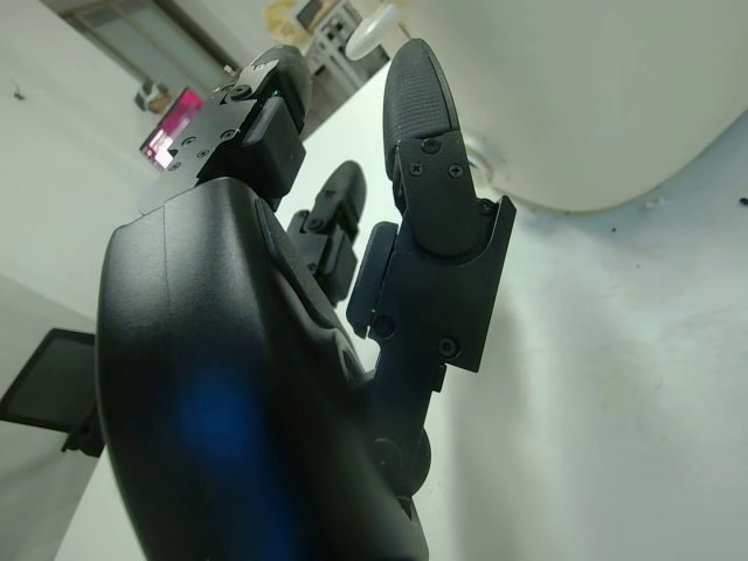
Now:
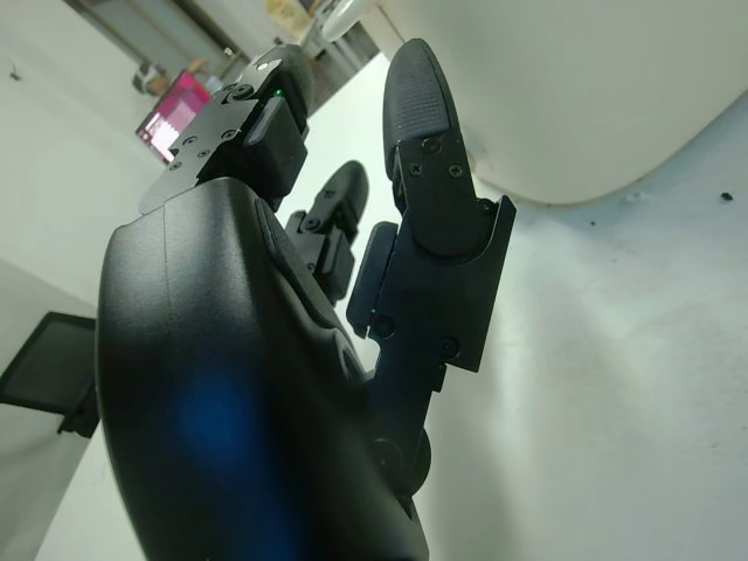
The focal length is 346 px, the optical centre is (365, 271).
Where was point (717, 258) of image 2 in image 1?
[739, 261]
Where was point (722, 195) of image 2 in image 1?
[741, 201]
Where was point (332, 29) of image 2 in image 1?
[355, 50]
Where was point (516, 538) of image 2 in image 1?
[554, 544]
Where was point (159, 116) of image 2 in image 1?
[163, 133]
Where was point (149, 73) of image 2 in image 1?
[151, 92]
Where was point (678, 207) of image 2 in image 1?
[697, 212]
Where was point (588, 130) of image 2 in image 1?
[607, 139]
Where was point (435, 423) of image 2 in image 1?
[463, 432]
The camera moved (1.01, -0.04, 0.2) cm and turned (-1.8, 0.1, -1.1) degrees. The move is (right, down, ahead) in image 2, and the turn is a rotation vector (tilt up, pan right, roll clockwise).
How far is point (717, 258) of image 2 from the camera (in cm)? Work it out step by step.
Same point in image 1: (739, 261)
Lens distortion: too large to triangulate
Depth by eye ≈ 10.6 cm
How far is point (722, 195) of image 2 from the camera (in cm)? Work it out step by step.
Same point in image 1: (741, 201)
Lens distortion: too large to triangulate
Depth by eye ≈ 11.4 cm
